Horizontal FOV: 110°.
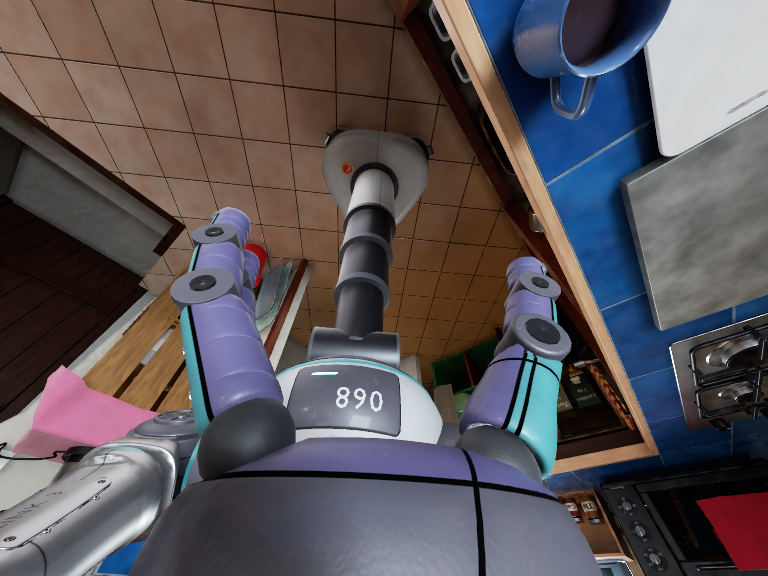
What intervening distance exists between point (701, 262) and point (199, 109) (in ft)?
5.30

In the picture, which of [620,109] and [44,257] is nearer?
[620,109]

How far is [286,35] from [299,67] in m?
0.09

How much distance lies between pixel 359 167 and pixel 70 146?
1.34m

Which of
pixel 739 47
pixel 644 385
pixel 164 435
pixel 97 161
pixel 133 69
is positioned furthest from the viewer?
pixel 97 161

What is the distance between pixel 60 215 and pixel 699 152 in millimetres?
3027

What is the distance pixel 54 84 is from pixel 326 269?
1306mm

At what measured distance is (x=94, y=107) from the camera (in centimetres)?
111.0

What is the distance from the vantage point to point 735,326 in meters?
0.59

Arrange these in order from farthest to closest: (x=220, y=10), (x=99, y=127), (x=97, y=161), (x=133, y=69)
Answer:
(x=97, y=161)
(x=99, y=127)
(x=133, y=69)
(x=220, y=10)

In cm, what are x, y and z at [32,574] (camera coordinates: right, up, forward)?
(-18.0, -14.7, 13.8)

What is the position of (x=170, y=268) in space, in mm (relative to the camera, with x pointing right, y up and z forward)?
(-1300, 119, 1638)

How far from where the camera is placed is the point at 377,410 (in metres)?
0.26

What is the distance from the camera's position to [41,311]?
1.63 meters

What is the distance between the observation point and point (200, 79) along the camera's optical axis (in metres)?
1.05

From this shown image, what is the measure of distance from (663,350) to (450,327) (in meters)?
1.31

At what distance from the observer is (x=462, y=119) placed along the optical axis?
1046 millimetres

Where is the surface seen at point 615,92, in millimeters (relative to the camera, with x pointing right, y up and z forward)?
(284, 240, 331)

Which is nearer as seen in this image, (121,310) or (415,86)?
(415,86)

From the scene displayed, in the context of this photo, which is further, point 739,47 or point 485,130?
point 485,130

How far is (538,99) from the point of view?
33.6 cm

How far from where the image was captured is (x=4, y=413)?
1356 mm

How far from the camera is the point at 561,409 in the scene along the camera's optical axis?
1.55 meters
